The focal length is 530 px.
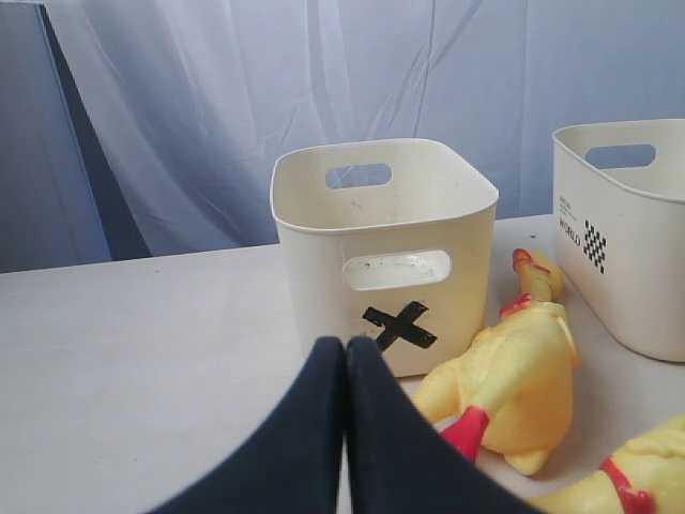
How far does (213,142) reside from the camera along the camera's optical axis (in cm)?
90.4

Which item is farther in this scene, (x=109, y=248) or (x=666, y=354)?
(x=109, y=248)

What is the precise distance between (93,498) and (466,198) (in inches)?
15.28

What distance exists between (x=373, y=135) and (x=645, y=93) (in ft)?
1.428

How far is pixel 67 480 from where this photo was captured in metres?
0.382

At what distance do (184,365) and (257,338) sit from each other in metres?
0.072

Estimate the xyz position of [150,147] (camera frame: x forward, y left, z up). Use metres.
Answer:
(0.916, 0.329, 0.149)

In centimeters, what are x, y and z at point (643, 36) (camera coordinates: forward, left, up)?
(80.5, -45.9, 29.7)

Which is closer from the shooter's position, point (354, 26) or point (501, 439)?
point (501, 439)

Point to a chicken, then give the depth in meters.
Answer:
(519, 369), 0.328 meters

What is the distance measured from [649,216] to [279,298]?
0.368 meters

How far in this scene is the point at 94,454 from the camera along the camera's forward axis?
1.320 ft

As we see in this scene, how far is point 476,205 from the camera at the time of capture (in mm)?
470

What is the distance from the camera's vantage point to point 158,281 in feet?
2.146

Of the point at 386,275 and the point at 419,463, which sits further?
the point at 386,275

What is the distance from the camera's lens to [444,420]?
37.3 cm

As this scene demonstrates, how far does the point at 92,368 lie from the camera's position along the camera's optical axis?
50.3 cm

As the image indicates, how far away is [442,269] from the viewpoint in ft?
1.346
